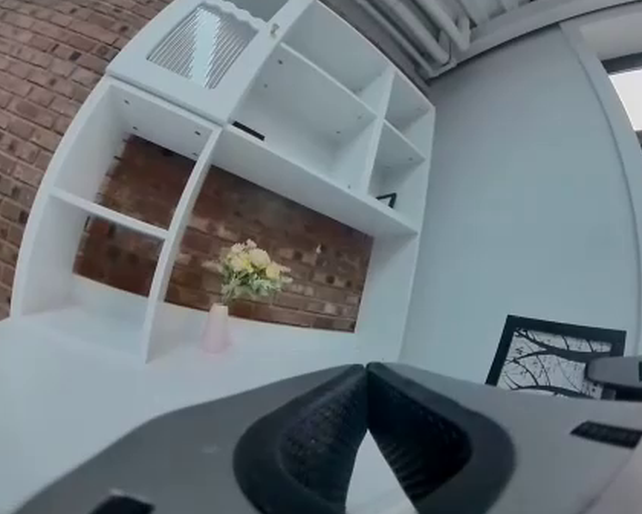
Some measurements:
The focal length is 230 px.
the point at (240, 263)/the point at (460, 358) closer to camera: the point at (240, 263)
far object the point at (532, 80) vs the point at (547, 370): the point at (532, 80)
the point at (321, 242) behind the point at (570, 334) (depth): 30 inches
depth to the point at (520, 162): 29 inches
